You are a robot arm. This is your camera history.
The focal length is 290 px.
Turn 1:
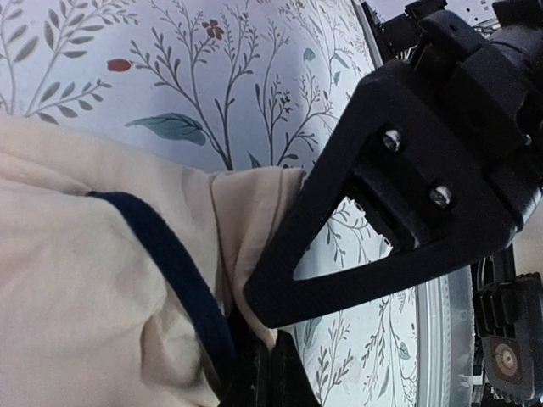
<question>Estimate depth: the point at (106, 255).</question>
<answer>6.2 centimetres</answer>
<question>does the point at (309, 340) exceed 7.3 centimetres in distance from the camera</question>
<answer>yes</answer>
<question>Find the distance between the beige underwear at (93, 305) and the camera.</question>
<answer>5.6 centimetres</answer>
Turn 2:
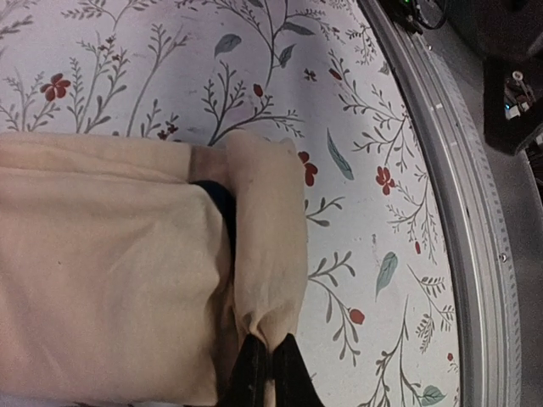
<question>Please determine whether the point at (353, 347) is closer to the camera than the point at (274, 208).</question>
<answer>no</answer>
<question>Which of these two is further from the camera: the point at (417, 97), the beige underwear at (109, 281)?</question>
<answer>the point at (417, 97)</answer>
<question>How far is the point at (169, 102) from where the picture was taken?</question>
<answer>11.9 centimetres</answer>
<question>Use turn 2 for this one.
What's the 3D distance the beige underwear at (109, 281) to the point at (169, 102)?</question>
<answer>8.0 centimetres</answer>
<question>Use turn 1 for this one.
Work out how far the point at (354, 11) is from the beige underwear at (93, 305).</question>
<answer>49.4 centimetres</answer>
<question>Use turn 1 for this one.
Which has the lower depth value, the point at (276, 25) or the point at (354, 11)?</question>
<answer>the point at (276, 25)</answer>
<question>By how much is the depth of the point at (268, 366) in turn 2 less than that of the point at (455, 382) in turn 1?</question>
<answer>27.5 centimetres</answer>
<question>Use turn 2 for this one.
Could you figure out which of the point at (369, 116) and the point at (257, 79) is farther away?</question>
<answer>the point at (369, 116)</answer>
